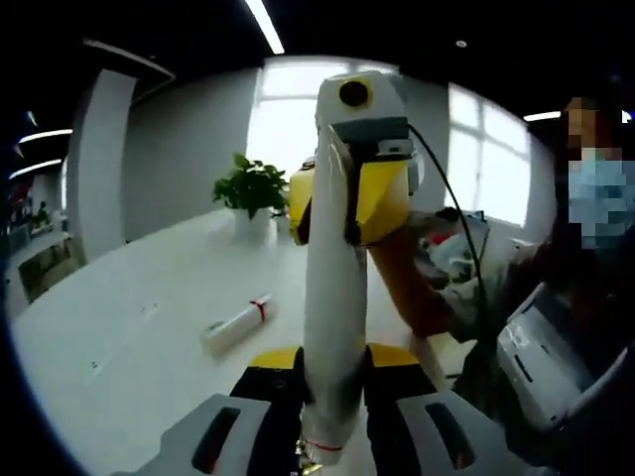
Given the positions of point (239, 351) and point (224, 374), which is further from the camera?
point (239, 351)

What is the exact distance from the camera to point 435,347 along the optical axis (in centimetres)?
33.2

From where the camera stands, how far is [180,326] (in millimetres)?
316

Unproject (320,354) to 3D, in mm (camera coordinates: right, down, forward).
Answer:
(-3, 45, 83)

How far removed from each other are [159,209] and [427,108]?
3938 millimetres

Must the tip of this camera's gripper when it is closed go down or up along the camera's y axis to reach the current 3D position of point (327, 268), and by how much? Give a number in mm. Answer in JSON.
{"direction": "up", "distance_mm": 43}

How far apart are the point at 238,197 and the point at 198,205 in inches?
81.46

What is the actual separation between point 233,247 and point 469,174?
2.81 metres

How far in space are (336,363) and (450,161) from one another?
2.82m

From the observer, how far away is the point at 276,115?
209.9cm

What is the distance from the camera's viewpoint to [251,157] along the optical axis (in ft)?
7.42

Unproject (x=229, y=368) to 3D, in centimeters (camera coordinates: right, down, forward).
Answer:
(-15.0, 18.0, 25.9)

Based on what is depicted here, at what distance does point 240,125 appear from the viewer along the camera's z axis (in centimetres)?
206.1

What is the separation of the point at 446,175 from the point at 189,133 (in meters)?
3.41

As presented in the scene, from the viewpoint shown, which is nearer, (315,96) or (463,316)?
(463,316)

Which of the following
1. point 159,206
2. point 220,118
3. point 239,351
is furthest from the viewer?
point 159,206

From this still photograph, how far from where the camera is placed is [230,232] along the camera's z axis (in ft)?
3.16

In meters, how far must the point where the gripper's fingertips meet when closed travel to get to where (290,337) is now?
0.26

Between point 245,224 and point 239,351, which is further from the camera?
point 245,224

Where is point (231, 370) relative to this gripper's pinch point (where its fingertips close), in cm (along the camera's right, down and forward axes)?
(-14.4, 13.1, 13.3)

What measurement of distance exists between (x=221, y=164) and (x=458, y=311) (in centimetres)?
271.3

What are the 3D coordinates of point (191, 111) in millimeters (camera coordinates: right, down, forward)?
(-1855, -1889, 1939)

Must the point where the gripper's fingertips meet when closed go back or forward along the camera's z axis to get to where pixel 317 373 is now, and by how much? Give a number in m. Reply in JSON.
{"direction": "back", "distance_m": 0.042}

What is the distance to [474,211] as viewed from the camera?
89.63 inches

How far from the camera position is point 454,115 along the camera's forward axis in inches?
76.42

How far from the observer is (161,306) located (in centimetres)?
35.4

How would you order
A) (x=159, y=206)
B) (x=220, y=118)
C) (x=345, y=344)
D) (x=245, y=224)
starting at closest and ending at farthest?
(x=345, y=344) → (x=245, y=224) → (x=220, y=118) → (x=159, y=206)
